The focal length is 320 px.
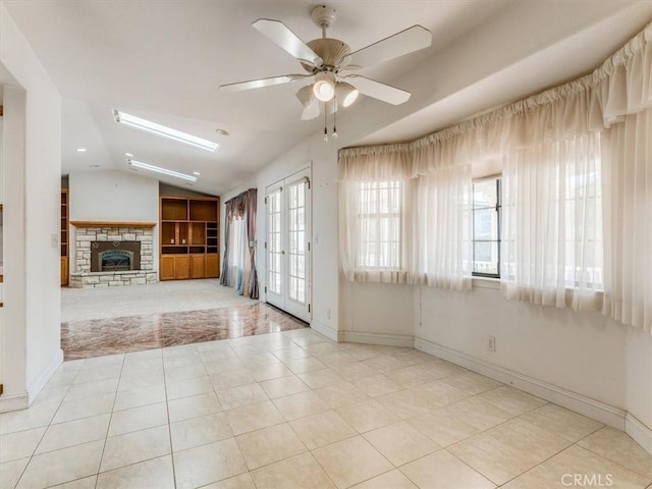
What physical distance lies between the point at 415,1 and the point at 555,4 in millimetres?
738

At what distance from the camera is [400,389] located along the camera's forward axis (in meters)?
2.58

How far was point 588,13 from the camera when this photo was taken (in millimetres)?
1622

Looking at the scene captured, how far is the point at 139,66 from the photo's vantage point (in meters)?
2.60

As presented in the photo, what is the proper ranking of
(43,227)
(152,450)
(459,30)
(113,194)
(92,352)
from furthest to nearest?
(113,194)
(92,352)
(43,227)
(459,30)
(152,450)

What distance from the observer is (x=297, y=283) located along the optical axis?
4992 millimetres

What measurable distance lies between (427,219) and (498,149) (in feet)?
3.04

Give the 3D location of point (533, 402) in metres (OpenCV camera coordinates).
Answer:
(1.51, 1.15, 2.35)

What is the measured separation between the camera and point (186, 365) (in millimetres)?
3119

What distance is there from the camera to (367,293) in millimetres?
3748

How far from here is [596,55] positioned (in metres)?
1.86

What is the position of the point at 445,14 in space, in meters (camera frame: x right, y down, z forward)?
(0.74, -1.42, 2.01)

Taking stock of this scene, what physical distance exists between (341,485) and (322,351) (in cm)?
192

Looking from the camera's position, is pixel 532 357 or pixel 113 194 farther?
pixel 113 194

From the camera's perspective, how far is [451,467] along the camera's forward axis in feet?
5.53

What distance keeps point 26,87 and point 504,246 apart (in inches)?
149

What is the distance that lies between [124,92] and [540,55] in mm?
3366

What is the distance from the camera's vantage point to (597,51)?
5.99 ft

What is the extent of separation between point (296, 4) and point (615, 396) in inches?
122

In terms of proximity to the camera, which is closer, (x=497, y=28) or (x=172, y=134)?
(x=497, y=28)

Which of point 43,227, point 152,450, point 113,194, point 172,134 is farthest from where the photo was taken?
point 113,194

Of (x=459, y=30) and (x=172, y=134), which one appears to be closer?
(x=459, y=30)

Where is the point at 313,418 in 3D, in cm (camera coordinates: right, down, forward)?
(-9, 116, 216)
